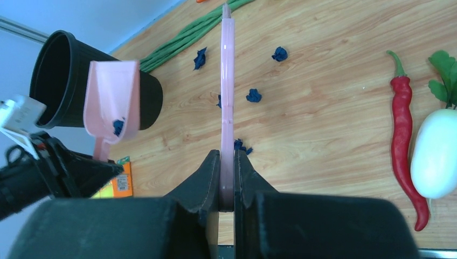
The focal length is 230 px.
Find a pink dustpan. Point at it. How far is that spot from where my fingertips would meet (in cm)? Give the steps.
Where the fingertips would meet: at (216, 156), depth ~ 14.9 cm
Pink dustpan: at (111, 103), depth ~ 39.1 cm
Forward = object depth - fingertip depth = 39.1 - 14.9 = 24.2 cm
Right of the fingertips ~ -18.8 cm
Down from the fingertips ~ -5.9 cm
Distance = sqrt(forward**2 + right**2 + down**2) = sqrt(24.2**2 + (-18.8)**2 + (-5.9)**2) = 31.2 cm
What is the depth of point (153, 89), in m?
0.690
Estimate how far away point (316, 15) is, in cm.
48.2
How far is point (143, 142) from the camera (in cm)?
74.5
